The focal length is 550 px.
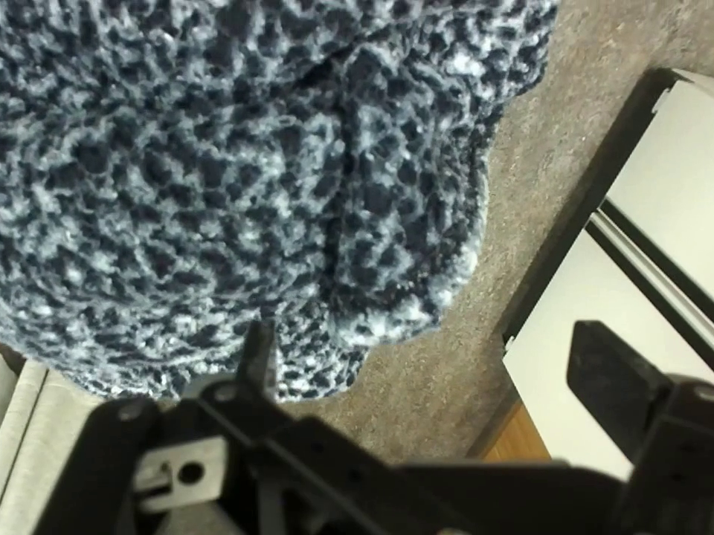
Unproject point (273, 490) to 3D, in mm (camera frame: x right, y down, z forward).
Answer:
(-15, 39, 94)

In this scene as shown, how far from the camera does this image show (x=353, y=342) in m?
0.214

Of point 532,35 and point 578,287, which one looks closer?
point 532,35

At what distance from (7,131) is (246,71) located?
8.8 cm

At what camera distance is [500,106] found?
0.271 m

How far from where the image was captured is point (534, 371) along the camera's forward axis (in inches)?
58.12

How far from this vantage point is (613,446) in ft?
3.818

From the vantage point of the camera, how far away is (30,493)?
3.988 feet

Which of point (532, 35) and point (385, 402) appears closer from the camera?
point (532, 35)

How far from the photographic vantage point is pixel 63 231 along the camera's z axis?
18.3cm

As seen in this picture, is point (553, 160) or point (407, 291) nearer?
point (407, 291)

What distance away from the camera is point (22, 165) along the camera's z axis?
178 millimetres

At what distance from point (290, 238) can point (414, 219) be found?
4.5 centimetres

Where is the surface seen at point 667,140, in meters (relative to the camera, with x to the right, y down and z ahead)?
(0.613, -0.252, 1.137)

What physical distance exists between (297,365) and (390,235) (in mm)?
123

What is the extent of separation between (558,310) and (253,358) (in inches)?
54.43

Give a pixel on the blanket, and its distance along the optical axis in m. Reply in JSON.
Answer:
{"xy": [171, 163], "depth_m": 0.174}

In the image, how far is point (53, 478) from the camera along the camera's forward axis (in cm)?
127.4
